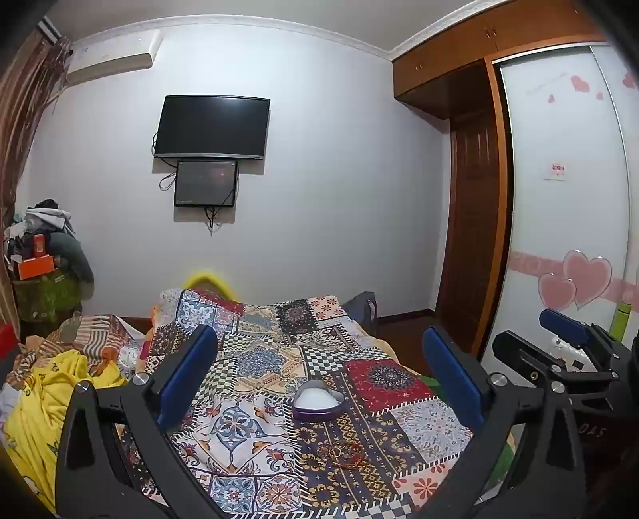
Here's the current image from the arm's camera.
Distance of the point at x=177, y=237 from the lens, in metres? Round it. 1.4 metres.
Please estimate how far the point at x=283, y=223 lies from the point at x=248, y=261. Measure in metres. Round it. 0.3 metres.
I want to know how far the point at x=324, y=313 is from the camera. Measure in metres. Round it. 1.0 metres.
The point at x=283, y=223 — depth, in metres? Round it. 1.6 metres.
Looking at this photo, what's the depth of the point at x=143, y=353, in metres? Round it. 0.6 metres.
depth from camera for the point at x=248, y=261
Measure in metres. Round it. 1.6 metres.
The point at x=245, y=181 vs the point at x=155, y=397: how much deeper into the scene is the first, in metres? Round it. 1.4 metres.
